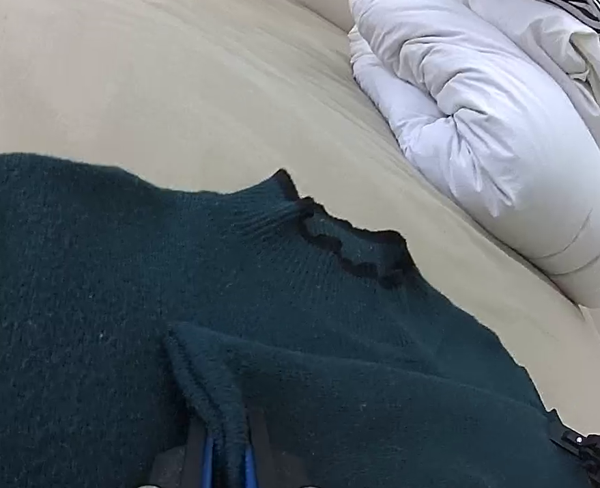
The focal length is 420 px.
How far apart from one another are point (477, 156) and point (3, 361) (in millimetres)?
518

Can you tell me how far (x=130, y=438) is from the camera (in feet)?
0.296

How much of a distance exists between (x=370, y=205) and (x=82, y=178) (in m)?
0.226

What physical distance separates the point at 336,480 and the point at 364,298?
0.103 m

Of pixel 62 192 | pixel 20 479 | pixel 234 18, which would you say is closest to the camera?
pixel 20 479

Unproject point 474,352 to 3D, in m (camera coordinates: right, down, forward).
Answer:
(0.117, 0.066, 0.254)

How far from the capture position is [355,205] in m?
0.301

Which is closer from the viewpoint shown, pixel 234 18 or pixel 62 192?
pixel 62 192

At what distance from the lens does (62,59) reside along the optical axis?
8.12 inches

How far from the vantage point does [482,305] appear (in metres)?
0.344

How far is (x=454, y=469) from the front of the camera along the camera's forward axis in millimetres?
157

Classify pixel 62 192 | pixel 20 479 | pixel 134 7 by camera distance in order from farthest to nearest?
pixel 134 7 → pixel 62 192 → pixel 20 479

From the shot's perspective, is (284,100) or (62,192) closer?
(62,192)

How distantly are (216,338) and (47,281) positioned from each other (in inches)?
2.19

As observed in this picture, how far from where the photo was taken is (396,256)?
248 mm

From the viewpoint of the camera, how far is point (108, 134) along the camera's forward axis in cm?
18.1

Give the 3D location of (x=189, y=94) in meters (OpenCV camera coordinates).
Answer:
(-0.071, -0.104, 0.267)

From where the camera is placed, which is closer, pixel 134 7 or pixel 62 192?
pixel 62 192

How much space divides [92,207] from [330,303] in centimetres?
11.1

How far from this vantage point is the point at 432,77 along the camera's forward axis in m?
0.567

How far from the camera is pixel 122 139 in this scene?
0.603ft

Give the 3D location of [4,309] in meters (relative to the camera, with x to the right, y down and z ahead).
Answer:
(-0.075, 0.015, 0.087)

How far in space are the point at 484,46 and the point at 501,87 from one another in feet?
0.324
